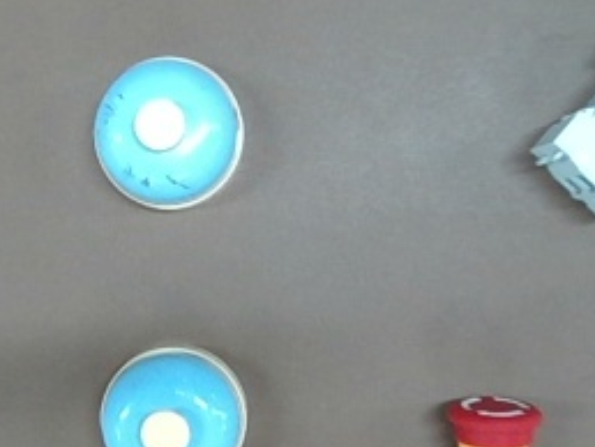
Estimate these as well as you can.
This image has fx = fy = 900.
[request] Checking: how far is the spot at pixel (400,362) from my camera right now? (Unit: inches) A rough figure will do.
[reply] about 15 inches
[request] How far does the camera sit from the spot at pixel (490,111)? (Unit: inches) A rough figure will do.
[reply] about 16 inches
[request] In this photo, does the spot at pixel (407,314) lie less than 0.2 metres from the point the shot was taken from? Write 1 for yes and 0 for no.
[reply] 0
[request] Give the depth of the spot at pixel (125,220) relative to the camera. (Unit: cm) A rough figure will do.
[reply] about 39 centimetres
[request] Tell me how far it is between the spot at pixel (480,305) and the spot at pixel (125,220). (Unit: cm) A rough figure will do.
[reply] about 16 centimetres
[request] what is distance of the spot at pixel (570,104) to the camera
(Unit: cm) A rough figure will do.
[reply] about 40 centimetres
